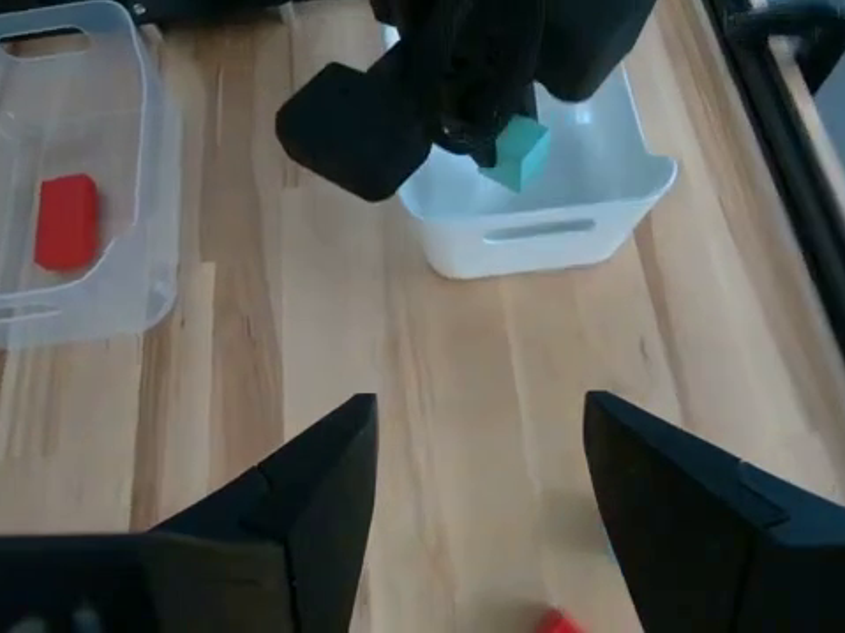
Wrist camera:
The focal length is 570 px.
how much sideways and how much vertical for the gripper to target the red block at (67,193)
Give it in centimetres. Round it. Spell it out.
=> left: twenty-six centimetres; up: zero centimetres
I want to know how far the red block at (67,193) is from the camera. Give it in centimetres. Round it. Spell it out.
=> thirty-eight centimetres
